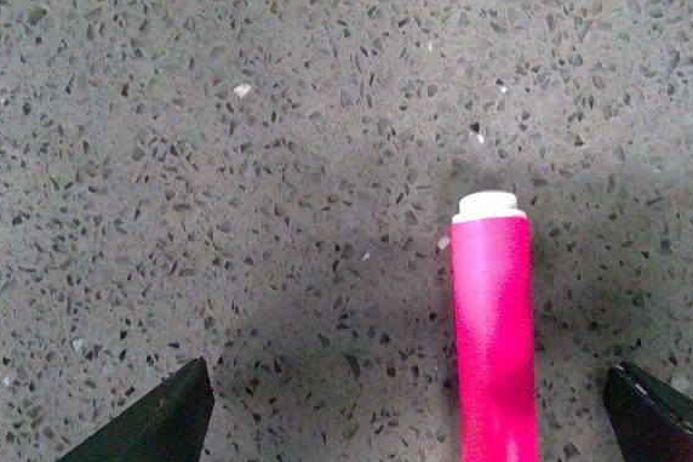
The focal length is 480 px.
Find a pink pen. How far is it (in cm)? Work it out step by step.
Pixel: (490, 229)
Edge pixels: (458, 373), (533, 370)
Size in the image = √((533 - 458)² + (373 - 370)²) = 75 px
Physical size ≈ 1.4 cm
Distance = focal length · physical size / size in the image = 480 · 1.4 / 75 = 9.0 cm
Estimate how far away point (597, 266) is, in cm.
10.2
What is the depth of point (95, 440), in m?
0.07
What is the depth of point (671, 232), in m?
0.10
